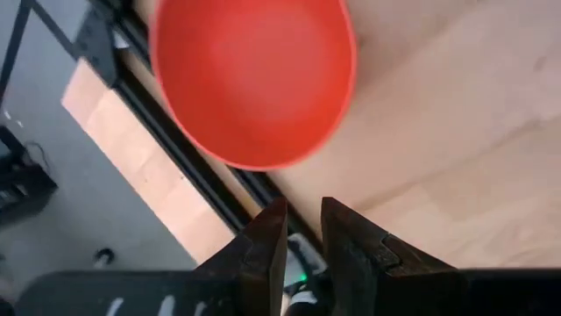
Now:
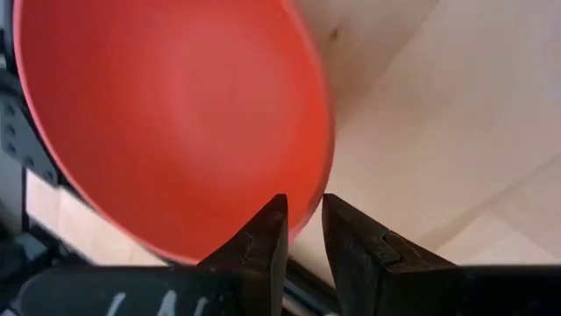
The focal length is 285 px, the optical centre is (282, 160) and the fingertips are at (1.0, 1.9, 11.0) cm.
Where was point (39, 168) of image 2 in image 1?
[101, 70]
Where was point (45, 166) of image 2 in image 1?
[108, 69]
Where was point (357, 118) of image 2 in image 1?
[361, 101]
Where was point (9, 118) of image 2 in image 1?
[90, 21]
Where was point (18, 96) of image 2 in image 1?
[112, 8]
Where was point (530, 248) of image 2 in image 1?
[437, 216]
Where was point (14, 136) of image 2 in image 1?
[90, 38]
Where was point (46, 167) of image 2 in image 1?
[109, 70]
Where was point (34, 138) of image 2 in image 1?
[106, 44]
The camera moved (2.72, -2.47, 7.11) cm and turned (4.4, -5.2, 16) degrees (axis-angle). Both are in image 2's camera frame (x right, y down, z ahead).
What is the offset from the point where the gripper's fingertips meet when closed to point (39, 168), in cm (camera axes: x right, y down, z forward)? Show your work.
In image 1: (101, 70)
Lens distortion: small
Without the rotation = (101, 70) rotated by (-4.4, 5.2, -16) degrees = (124, 143)
Disparity in x = 124 - 39 = 85 px
Pixels from centre = 124 - 282 = -158 px
Depth = (focal length * move right - pixels from centre * move ahead) / disparity = (285 * 2.72 - (-158) * 7.11) / 85 = (775.2 - (-1123.38)) / 85 = 1898.58 / 85 = 22.3 cm
Right of the camera: about -19.4 cm
Down from the camera: about 0.7 cm
Offset = (right, down, depth) - fingertips = (-19.4, 0.7, 22.3) - (1.0, 1.9, 11.0) = (-20.4, -1.2, 11.3) cm
Between the fingers? no
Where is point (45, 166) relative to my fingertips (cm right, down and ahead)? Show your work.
In image 1: (108, 69)
Lens distortion: small
Without the rotation = (108, 69) rotated by (-4.4, 5.2, -16) degrees = (130, 141)
Disparity in x = 130 - 45 = 85 px
Pixels from centre = 130 - 282 = -152 px
Depth = (focal length * move right - pixels from centre * move ahead) / disparity = (285 * 2.72 - (-152) * 7.11) / 85 = (775.2 - (-1080.72)) / 85 = 1855.92 / 85 = 21.8 cm
Right of the camera: about -18.5 cm
Down from the camera: about 0.4 cm
Offset = (right, down, depth) - fingertips = (-18.5, 0.4, 21.8) - (1.0, 1.9, 11.0) = (-19.5, -1.5, 10.8) cm
Between the fingers? no
